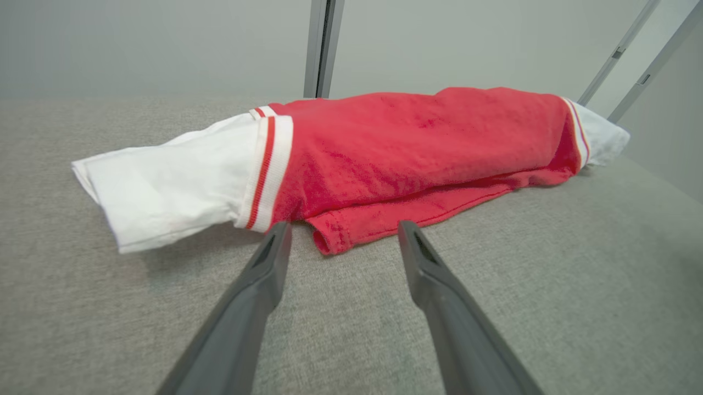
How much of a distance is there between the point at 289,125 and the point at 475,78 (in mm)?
803

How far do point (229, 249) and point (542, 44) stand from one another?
1006 mm

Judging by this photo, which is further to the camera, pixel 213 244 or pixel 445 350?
pixel 213 244

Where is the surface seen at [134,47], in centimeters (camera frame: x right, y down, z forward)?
(-36.6, -27.5, 42.8)

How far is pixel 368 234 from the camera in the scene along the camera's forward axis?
0.496 feet

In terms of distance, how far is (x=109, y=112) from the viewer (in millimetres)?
217

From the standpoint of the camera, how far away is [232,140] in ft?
0.40

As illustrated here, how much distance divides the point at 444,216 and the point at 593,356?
111 millimetres

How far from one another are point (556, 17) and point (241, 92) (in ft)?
2.80

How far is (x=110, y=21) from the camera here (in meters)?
0.39

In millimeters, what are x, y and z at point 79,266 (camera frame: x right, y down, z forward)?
(-120, 25, 112)

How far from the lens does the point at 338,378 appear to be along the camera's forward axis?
10.3 cm

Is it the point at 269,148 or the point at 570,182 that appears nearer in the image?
the point at 269,148

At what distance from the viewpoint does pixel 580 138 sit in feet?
0.81

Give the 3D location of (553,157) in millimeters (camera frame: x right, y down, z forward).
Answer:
(198, -52, 258)

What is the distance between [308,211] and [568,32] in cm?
104.0

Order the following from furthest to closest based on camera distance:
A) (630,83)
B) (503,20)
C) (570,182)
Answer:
(630,83)
(503,20)
(570,182)

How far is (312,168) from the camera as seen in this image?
0.14m

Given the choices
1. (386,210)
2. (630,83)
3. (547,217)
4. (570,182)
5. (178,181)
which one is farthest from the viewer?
(630,83)

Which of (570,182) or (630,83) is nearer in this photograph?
(570,182)

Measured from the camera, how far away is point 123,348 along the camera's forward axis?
0.311 feet

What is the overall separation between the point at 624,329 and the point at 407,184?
162 mm

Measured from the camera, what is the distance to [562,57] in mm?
810
